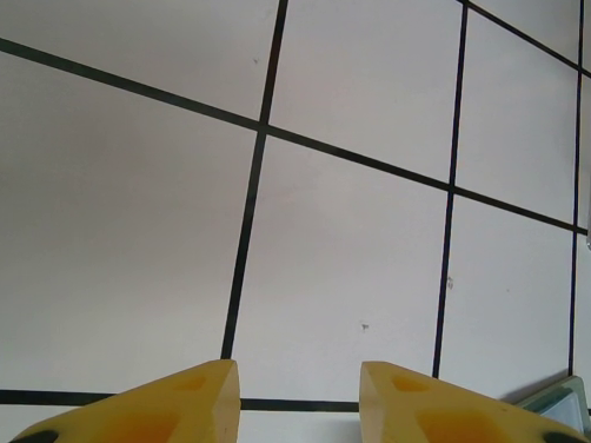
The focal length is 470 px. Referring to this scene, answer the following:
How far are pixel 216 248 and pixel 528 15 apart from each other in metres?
0.227

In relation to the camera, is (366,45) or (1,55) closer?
(1,55)

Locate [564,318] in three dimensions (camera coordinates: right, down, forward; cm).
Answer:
(14.8, 5.3, 25.5)

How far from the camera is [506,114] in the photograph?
24.6 cm

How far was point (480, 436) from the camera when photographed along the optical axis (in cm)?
6.8

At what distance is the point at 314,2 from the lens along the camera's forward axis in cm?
19.2

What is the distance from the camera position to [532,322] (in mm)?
242

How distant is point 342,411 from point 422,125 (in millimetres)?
130

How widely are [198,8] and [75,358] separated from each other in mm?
126

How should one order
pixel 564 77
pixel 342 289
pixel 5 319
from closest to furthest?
pixel 5 319 → pixel 342 289 → pixel 564 77

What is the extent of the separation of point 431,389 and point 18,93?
0.139m

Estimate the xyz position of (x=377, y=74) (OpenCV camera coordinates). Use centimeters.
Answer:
(3.6, -6.5, 20.5)

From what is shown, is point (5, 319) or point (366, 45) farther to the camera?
point (366, 45)

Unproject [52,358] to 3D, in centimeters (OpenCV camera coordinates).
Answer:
(-7.2, 4.1, 13.7)

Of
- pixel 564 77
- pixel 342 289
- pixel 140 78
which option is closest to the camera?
pixel 140 78

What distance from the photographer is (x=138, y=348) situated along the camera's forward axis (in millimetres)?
149

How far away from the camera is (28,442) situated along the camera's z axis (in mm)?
62

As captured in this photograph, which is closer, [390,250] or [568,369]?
[390,250]

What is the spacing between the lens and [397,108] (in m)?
0.209

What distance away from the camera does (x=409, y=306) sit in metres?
0.203

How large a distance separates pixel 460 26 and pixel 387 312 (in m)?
0.149

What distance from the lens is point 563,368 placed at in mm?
251
